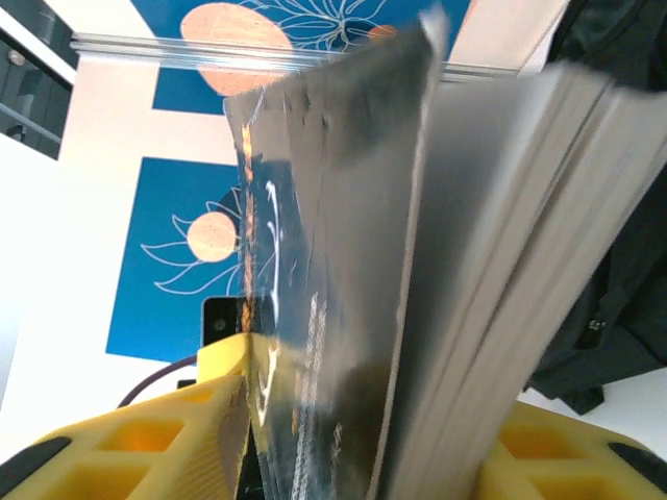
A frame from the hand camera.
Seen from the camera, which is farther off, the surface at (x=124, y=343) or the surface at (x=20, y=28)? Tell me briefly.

The surface at (x=20, y=28) is further away.

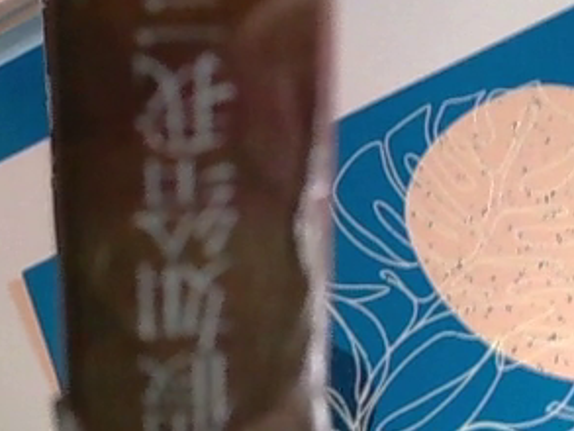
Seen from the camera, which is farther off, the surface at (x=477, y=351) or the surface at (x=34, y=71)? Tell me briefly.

The surface at (x=34, y=71) is further away.

